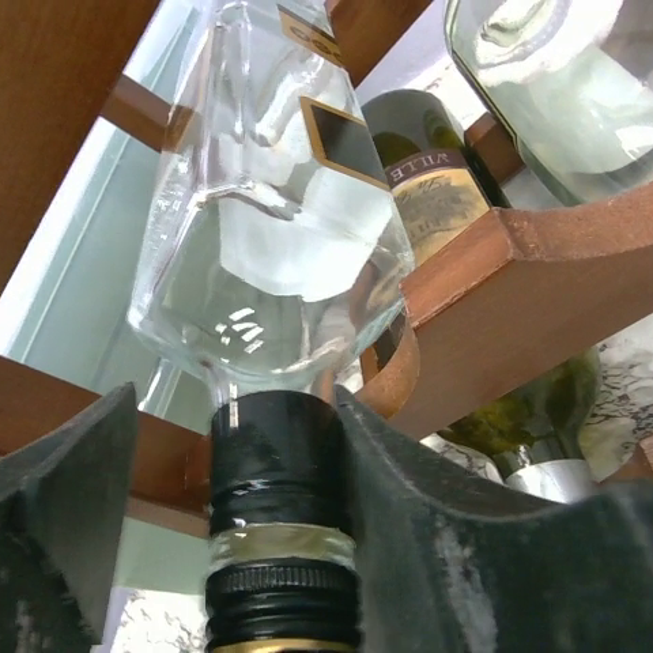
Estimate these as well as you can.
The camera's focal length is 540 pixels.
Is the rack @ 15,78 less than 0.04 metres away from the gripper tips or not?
No.
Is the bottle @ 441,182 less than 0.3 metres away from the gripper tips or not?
Yes.
